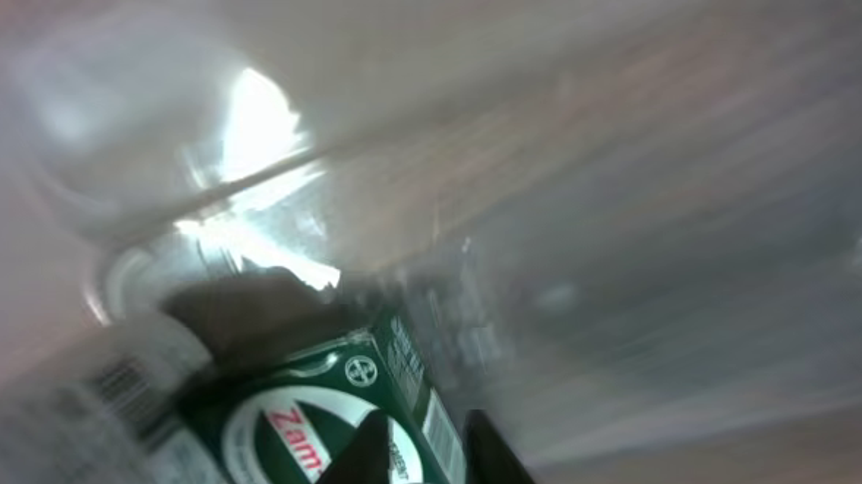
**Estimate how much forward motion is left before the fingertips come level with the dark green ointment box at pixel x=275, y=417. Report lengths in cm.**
~2.5cm

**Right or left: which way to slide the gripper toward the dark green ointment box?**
Left

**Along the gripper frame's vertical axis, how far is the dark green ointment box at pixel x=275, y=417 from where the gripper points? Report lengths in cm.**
Down 2.0cm

